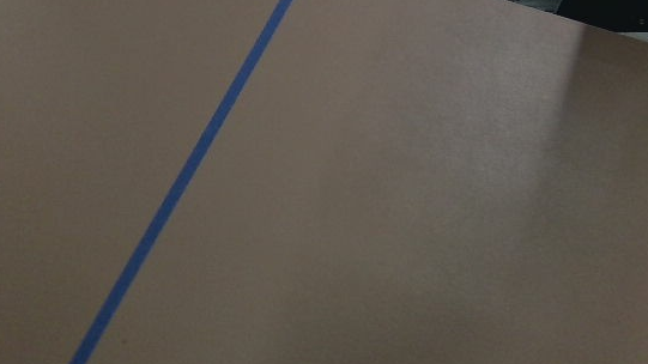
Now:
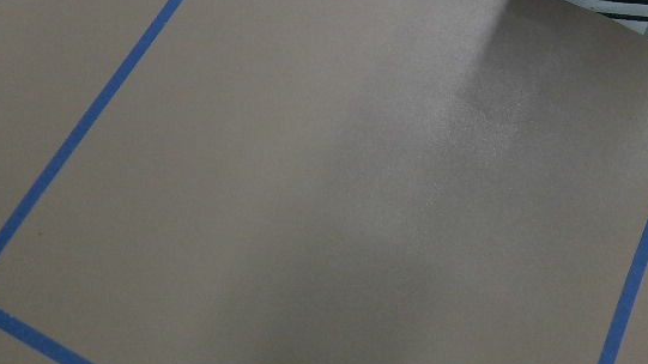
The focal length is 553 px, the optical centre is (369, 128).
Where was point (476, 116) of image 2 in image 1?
[565, 170]
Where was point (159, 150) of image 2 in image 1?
[240, 238]
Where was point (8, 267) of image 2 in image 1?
out of view
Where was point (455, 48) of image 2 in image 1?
[532, 100]
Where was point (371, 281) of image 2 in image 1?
[483, 362]
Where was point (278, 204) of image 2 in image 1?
[371, 285]
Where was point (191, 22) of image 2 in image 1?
[257, 101]
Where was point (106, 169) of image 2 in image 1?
[187, 264]
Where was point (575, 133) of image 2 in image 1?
out of view
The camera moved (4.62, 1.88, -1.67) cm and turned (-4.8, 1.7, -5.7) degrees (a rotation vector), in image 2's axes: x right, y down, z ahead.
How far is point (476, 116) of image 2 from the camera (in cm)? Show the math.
In image 1: (565, 170)
Lens distortion: small
Without the rotation = (565, 170) rotated by (4.8, -1.7, 5.7) degrees = (543, 142)
Shift in x = 543 - 476 = 67 px
Pixels from centre = 543 - 369 = 174 px
Depth = (focal length · move right - pixels from centre · move ahead) / shift = (553 · 4.62 - 174 · (-1.67)) / 67 = (2554.86 - (-290.58)) / 67 = 2845.44 / 67 = 42.5 cm
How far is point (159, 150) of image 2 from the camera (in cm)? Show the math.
In image 1: (240, 238)
Lens distortion: small
Without the rotation = (240, 238) rotated by (4.8, -1.7, 5.7) degrees = (216, 177)
Shift in x = 216 - 159 = 57 px
Pixels from centre = 216 - 369 = -153 px
Depth = (focal length · move right - pixels from centre · move ahead) / shift = (553 · 4.62 - (-153) · (-1.67)) / 57 = (2554.86 - 255.51) / 57 = 2299.35 / 57 = 40.3 cm
